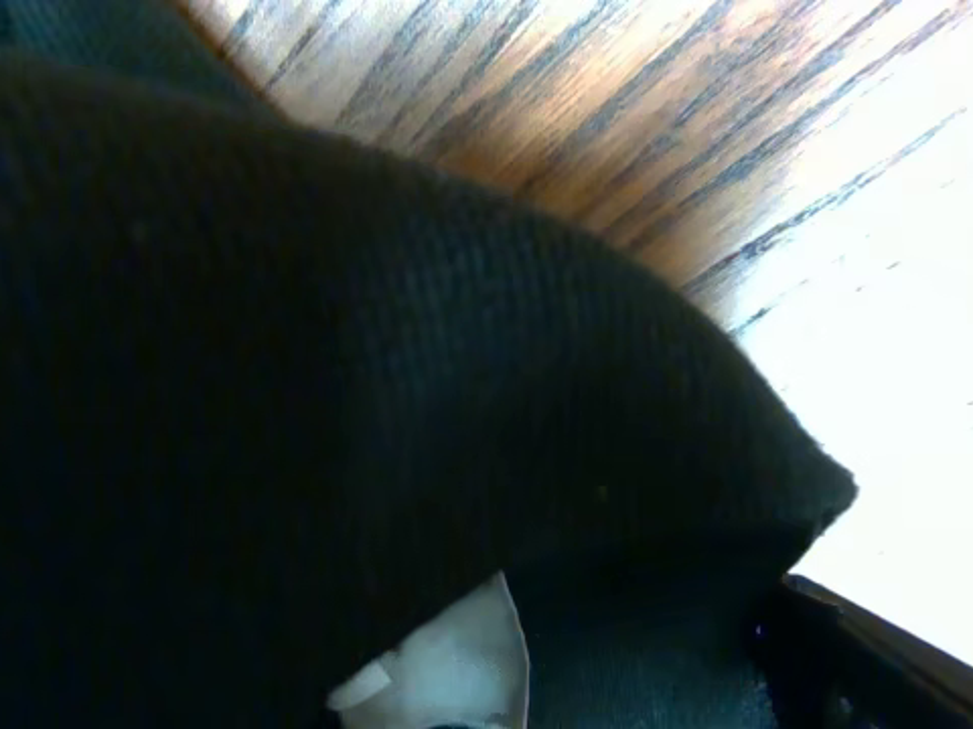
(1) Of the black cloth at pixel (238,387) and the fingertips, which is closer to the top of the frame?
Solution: the black cloth at pixel (238,387)
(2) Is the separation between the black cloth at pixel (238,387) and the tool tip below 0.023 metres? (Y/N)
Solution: N
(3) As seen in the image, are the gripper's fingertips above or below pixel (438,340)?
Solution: below
